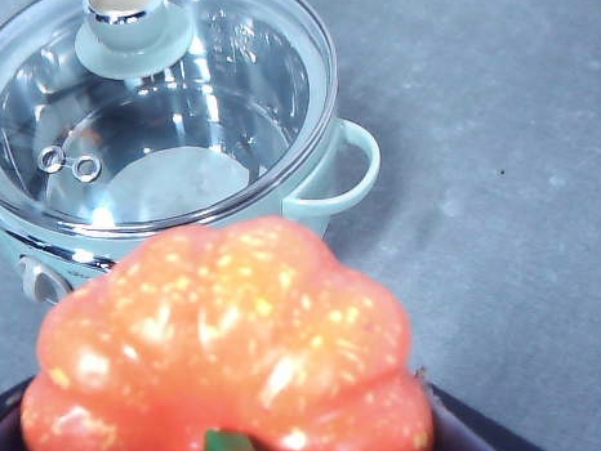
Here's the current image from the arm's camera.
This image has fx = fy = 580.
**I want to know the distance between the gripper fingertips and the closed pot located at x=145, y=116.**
40.3 centimeters.

